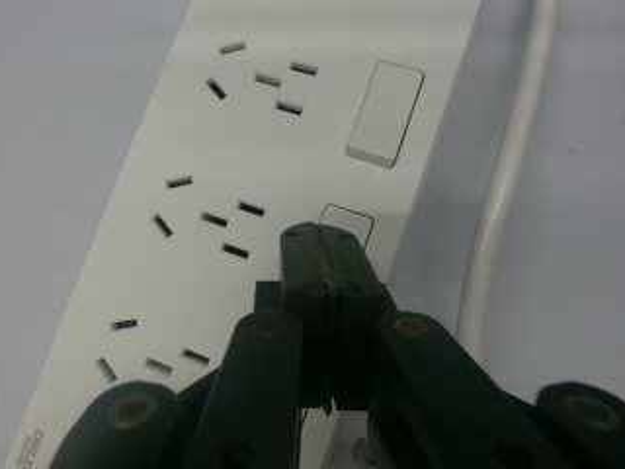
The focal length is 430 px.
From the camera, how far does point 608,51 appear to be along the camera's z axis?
0.143m

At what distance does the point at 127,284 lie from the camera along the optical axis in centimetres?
11.9

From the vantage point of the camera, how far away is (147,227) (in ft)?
0.397

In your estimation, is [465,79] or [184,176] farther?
[465,79]

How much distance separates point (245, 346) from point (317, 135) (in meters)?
0.073

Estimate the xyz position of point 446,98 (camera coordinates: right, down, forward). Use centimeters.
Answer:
(3.7, -3.7, 12.0)

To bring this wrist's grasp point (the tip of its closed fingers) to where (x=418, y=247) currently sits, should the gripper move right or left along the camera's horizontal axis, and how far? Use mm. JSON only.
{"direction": "right", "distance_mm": 34}

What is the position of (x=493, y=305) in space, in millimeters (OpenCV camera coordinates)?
(55, 22, 135)

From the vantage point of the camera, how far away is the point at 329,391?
7.8 centimetres

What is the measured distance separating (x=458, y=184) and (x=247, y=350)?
0.330 ft

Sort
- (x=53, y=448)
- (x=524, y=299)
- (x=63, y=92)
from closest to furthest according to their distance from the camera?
(x=53, y=448) → (x=524, y=299) → (x=63, y=92)

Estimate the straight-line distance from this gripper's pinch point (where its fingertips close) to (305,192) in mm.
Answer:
19

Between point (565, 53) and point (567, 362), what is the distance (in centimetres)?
9.8

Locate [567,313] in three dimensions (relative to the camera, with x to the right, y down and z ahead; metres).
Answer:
(0.076, 0.024, 0.134)

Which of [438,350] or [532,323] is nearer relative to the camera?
[438,350]

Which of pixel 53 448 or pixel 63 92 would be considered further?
pixel 63 92

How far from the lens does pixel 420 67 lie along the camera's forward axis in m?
0.121

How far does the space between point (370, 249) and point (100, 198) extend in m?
0.101

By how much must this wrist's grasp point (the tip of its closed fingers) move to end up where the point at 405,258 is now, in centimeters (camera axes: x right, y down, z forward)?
(3.0, 0.1, 2.6)

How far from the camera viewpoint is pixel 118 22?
15.9 centimetres

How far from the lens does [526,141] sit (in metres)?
0.120

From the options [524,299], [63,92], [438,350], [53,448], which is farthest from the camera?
[63,92]

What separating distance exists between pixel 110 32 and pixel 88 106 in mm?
31

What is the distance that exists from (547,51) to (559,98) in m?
0.020

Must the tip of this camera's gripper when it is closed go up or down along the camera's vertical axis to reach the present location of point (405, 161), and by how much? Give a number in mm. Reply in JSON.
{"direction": "up", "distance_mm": 26}

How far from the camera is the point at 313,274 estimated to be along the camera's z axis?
0.260 ft

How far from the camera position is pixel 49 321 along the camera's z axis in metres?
0.145
